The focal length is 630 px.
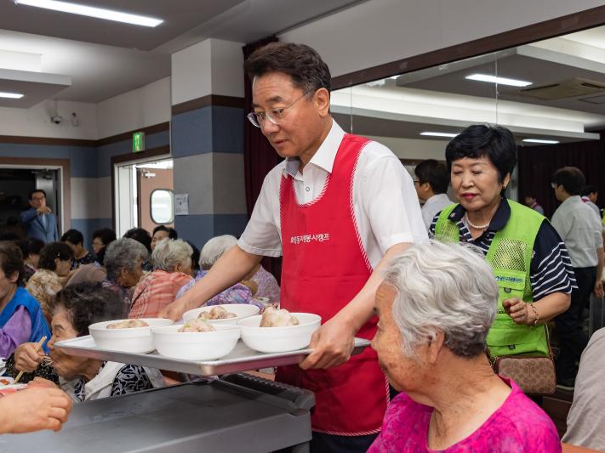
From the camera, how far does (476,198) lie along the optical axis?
226 cm

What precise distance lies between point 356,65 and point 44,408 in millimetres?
4405

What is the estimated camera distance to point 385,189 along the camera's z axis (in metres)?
1.53

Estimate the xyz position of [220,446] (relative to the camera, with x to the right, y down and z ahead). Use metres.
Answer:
(-0.15, 0.40, 1.15)

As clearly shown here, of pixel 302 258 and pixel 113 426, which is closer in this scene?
pixel 113 426

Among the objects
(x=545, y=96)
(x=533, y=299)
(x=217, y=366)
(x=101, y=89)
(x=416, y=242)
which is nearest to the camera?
(x=217, y=366)

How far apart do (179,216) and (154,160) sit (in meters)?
2.11

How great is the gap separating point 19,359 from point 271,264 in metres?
4.02

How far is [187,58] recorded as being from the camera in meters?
6.40

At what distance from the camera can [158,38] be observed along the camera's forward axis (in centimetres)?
528

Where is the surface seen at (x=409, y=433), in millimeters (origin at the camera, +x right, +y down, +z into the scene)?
(208, 404, 1234)

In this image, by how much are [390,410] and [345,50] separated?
14.0 feet

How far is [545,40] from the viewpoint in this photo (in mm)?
3714

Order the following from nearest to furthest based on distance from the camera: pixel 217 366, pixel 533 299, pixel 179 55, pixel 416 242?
pixel 217 366 → pixel 416 242 → pixel 533 299 → pixel 179 55

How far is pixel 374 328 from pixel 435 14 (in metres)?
3.36

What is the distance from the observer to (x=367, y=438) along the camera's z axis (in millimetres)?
1574

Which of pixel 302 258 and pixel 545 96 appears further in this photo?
pixel 545 96

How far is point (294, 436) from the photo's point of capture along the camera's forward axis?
1.27m

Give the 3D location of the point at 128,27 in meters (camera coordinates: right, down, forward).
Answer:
(-1.36, -1.55, 4.92)

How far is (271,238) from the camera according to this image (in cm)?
191

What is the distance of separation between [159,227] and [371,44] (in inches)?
115

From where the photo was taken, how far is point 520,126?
13.3ft
